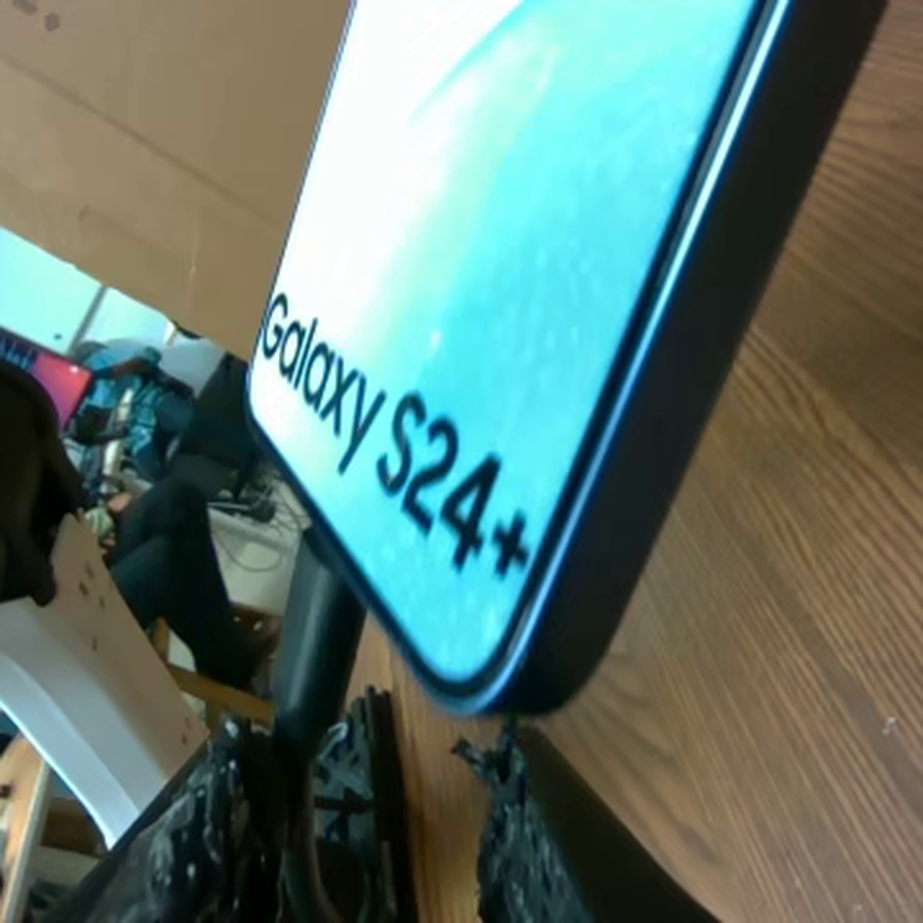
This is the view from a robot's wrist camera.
Operator: Find how much the phone at pixel [562, 162] is above or below the end effector axis, per the wrist camera.
Robot: Up 6.5 cm.
Operator: The phone at pixel [562, 162] sits on which side of the fingers, left or right?
Robot: Right.
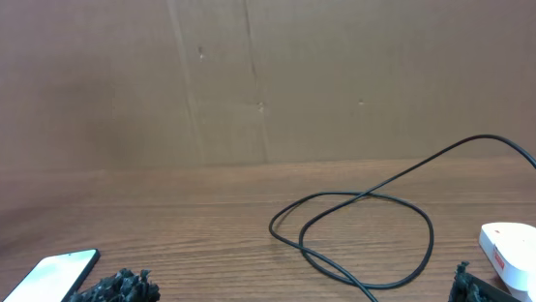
Operator: The phone at pixel [54, 280] sits on which side of the fingers, left or right?
Robot: Left.
